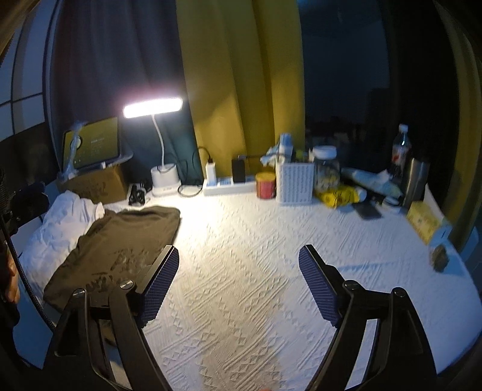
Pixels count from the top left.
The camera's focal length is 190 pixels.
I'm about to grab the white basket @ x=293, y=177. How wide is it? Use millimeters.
95
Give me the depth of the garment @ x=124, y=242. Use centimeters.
35.3
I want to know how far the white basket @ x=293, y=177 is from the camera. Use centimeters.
44.4
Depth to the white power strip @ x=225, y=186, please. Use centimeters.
55.3
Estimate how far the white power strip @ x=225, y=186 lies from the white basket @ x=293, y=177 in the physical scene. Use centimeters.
20.8
